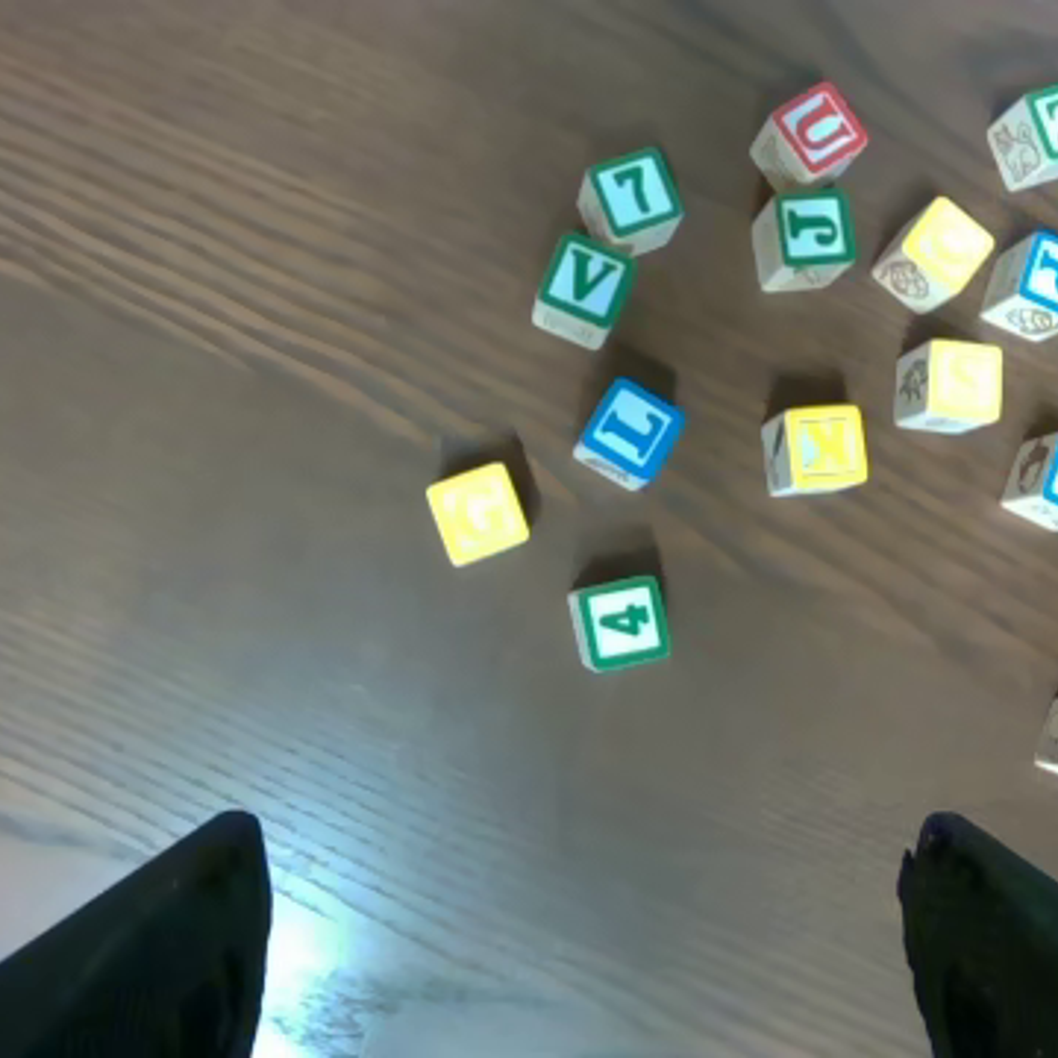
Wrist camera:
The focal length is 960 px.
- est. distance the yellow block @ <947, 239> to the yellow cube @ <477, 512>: 21 centimeters
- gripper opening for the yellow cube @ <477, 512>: 3 centimeters
